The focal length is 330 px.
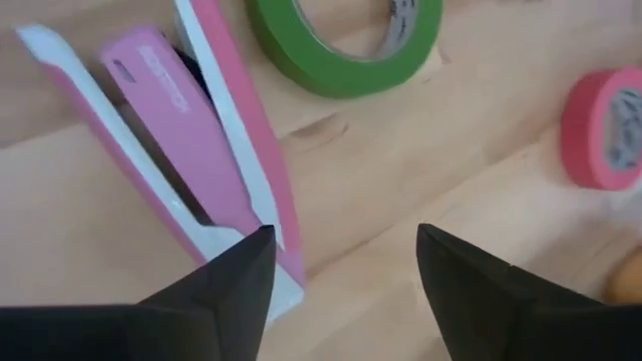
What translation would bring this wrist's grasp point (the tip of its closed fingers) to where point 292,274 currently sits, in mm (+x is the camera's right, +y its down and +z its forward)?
(-24, 31, 67)

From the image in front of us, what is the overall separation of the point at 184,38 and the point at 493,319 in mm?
160

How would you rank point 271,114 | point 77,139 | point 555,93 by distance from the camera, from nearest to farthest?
point 77,139 → point 271,114 → point 555,93

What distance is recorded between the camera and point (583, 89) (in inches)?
11.67

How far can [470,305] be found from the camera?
0.246 feet

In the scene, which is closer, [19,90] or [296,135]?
[19,90]

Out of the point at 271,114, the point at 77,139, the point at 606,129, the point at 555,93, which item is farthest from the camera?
the point at 606,129

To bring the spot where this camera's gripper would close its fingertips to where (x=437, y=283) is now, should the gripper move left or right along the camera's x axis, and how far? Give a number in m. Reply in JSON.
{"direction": "right", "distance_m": 0.023}

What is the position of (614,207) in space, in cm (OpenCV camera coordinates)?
(33.2, 2.7, 36.0)

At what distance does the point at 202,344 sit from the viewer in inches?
2.06

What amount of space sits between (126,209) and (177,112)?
0.062 m

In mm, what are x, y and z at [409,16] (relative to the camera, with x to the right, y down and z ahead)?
(57, -103, 201)

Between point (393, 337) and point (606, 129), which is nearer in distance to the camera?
point (393, 337)

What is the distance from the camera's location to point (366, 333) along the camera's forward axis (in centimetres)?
24.3

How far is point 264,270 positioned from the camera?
0.087 m

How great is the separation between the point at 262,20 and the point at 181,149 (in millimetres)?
78

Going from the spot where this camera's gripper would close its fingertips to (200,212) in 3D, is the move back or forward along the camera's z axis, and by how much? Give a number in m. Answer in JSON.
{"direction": "forward", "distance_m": 0.051}

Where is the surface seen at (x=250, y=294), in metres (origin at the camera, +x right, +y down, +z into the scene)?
(-0.016, 0.026, 0.076)

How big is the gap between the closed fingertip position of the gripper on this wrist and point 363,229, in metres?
0.123

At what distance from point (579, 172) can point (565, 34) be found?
0.422ft

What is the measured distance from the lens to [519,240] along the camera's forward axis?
0.989 feet

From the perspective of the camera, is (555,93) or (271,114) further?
(555,93)

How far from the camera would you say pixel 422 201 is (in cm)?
24.7

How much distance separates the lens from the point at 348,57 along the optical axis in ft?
0.608

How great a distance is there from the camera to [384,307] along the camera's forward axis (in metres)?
0.246

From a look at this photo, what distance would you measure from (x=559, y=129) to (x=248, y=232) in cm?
30.7

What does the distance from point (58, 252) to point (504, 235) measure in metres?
0.324
